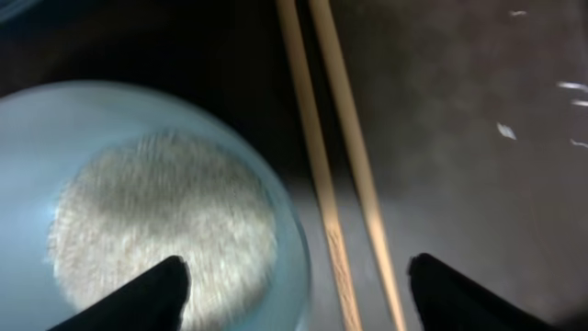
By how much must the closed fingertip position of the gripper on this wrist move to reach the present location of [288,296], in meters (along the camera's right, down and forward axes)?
(-0.003, 0.029, 0.047)

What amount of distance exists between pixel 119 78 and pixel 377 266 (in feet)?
0.461

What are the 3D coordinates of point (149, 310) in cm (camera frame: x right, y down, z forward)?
(-3.7, 3.6, 7.4)

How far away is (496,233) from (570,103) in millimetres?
66

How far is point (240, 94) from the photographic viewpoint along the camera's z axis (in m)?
0.126

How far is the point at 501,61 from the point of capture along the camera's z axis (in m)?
0.127

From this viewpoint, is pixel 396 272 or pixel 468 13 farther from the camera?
pixel 396 272

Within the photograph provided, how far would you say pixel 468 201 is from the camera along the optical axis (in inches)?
5.43

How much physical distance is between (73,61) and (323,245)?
0.434ft

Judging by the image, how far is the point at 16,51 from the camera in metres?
0.120

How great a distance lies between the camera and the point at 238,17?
120 millimetres

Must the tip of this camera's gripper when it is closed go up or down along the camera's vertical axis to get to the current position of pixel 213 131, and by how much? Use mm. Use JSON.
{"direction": "up", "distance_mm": 49}

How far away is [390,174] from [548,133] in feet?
0.244

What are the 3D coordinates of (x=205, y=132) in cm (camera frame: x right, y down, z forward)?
(-3.9, -1.4, 12.8)

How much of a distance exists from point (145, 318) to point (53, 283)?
0.099 m

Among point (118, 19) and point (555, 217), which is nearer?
point (118, 19)

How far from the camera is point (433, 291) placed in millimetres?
77

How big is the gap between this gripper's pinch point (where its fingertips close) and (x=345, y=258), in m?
0.051

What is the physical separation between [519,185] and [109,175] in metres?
0.186

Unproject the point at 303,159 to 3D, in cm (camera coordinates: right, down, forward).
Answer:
(0.3, -0.3, 13.1)

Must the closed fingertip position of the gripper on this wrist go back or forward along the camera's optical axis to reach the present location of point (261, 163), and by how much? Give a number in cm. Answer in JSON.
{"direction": "forward", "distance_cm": 3.6}

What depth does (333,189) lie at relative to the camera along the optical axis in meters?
0.133

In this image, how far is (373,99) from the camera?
5.03 inches

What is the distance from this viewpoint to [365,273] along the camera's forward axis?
141mm
